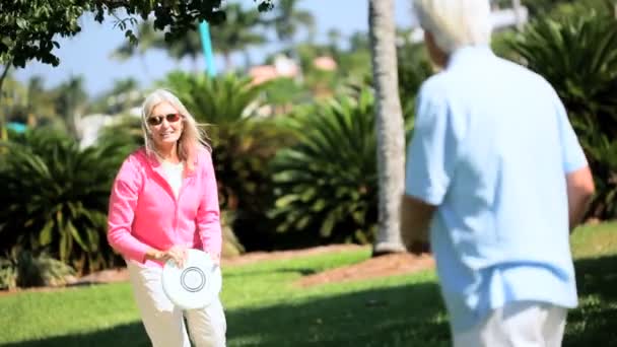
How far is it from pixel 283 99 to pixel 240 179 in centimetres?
1168

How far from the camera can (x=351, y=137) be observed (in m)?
22.2

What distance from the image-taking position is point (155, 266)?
23.8ft

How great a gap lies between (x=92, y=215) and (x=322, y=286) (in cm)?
670

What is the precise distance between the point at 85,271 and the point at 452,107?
1761 centimetres

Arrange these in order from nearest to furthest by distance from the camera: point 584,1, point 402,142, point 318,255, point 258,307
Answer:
point 258,307, point 402,142, point 318,255, point 584,1

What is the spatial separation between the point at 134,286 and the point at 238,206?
16037mm

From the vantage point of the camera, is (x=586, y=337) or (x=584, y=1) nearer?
(x=586, y=337)

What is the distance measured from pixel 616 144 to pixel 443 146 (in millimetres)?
17611

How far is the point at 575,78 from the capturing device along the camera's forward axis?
2161cm

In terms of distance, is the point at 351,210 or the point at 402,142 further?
the point at 351,210

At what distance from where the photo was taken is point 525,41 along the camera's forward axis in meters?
22.5

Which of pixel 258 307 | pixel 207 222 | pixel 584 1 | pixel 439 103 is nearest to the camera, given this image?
pixel 439 103

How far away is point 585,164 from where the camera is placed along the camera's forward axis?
4.24 metres

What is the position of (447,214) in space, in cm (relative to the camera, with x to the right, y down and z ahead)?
(39, 12, 400)

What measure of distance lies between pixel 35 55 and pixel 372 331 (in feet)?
10.5

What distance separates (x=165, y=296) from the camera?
726cm

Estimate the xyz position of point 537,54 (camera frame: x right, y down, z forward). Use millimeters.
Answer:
(3503, -1825, 21844)

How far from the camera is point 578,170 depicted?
13.9 feet

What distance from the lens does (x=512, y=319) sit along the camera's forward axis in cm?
389

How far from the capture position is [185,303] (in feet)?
23.3

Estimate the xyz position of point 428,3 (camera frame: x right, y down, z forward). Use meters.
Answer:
(0.34, -0.48, 4.04)

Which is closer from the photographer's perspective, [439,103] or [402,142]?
[439,103]
